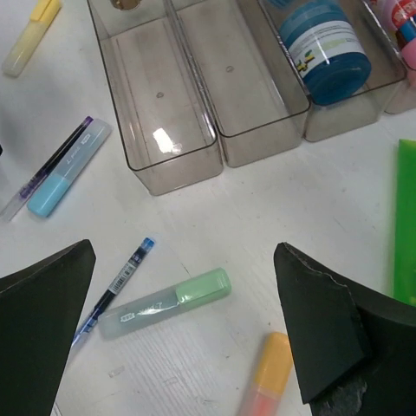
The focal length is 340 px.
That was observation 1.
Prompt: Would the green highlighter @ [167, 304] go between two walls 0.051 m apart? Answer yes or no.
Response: Yes.

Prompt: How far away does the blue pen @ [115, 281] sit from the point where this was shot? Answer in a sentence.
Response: The camera is 0.305 m from the blue pen @ [115, 281].

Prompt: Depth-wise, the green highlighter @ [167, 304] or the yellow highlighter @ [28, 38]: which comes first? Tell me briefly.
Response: The green highlighter, it seems.

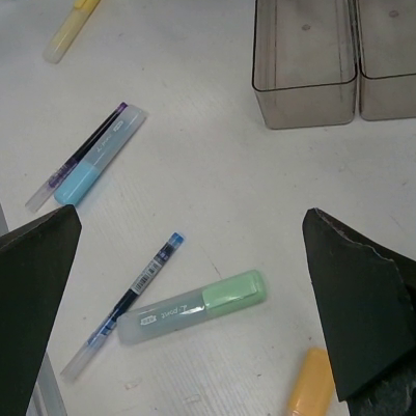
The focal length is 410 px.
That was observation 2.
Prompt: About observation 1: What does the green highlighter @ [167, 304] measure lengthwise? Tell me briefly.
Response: 0.119 m, roughly.

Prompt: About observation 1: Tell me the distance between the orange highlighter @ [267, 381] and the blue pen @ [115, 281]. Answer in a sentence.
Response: They're about 0.151 m apart.

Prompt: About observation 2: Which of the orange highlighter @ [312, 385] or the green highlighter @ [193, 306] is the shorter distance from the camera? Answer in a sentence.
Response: The orange highlighter is in front.

